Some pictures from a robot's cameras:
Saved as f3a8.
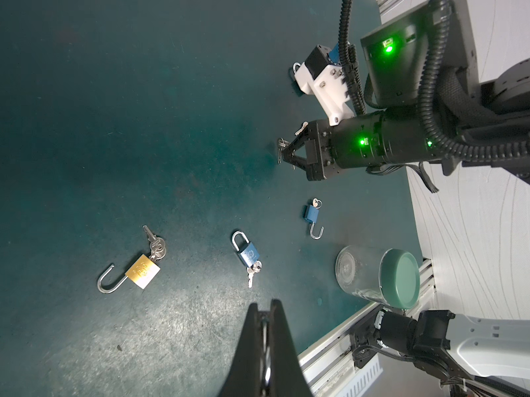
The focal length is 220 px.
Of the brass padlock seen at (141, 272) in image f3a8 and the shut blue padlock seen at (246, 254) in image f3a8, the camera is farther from the shut blue padlock.
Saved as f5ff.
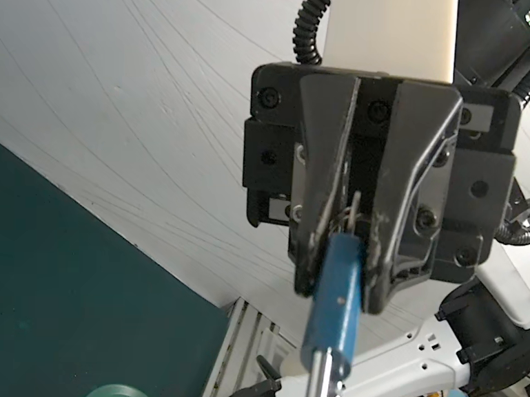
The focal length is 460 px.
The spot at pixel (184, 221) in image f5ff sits 772mm from the camera.
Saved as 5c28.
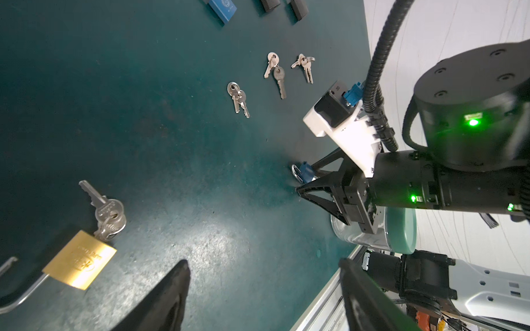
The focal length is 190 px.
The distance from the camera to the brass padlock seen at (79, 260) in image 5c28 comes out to 118mm.
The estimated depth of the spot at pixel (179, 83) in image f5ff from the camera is 689mm.
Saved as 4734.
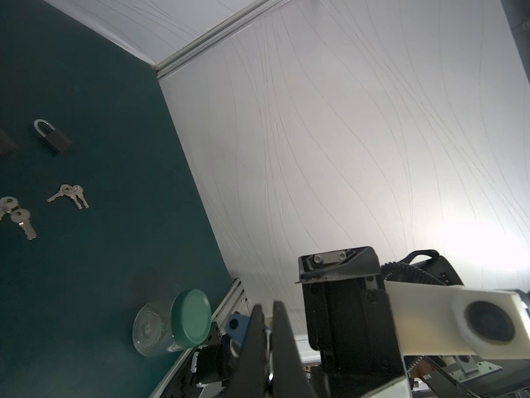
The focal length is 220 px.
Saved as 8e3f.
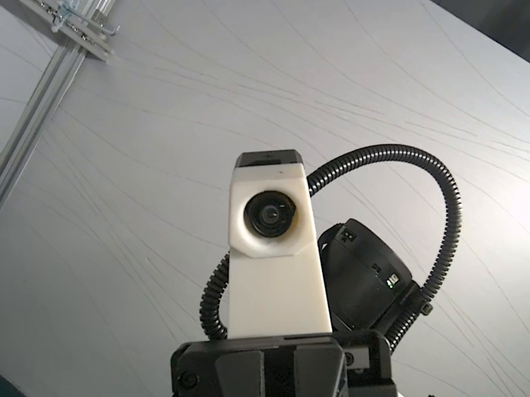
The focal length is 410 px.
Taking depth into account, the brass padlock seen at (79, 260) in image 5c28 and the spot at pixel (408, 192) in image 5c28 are 257mm apart.
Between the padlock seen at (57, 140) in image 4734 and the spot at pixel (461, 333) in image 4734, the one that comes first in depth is the spot at pixel (461, 333) in image 4734.
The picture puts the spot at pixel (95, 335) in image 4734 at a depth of 338mm.
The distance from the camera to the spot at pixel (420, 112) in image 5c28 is 145mm.
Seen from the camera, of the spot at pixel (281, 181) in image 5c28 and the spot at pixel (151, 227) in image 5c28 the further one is the spot at pixel (281, 181) in image 5c28.
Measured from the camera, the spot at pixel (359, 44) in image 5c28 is 514mm away.
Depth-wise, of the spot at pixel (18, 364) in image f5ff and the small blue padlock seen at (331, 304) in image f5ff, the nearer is the small blue padlock seen at (331, 304) in image f5ff.
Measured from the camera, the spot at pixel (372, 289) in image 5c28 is 75mm away.
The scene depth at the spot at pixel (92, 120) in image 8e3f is 811mm.
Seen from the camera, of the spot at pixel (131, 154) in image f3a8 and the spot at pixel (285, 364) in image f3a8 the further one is the spot at pixel (131, 154) in image f3a8.
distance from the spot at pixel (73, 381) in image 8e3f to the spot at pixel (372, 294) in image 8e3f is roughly 734mm
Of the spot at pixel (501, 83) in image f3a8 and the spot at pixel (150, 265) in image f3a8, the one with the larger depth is the spot at pixel (150, 265) in image f3a8.
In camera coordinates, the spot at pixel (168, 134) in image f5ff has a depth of 721mm.
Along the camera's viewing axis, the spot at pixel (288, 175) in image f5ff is 184mm out.
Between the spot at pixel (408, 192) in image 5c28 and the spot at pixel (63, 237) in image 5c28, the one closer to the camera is the spot at pixel (63, 237) in image 5c28.
